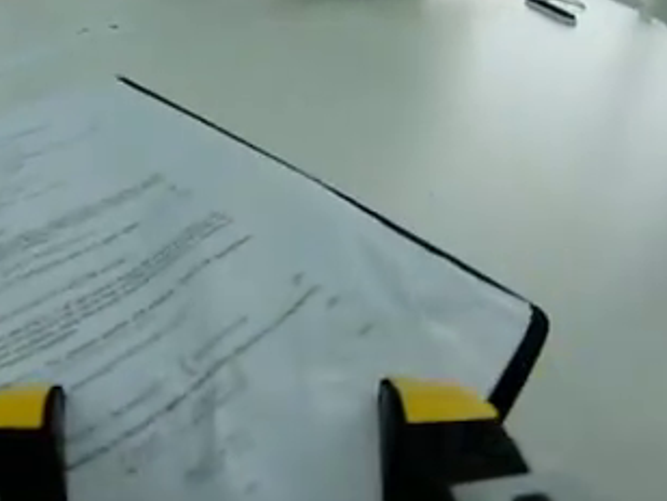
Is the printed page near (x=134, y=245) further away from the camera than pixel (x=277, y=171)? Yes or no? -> No.
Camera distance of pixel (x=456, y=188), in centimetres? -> Around 23.5 cm.
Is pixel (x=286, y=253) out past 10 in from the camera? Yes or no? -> No.
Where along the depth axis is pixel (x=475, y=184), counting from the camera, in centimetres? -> I'd estimate 24.1 cm.
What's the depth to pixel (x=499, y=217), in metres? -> Pixel (x=499, y=217) sits about 0.222 m away.
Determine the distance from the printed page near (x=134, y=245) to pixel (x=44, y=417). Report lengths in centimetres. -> It's about 9.4 cm.
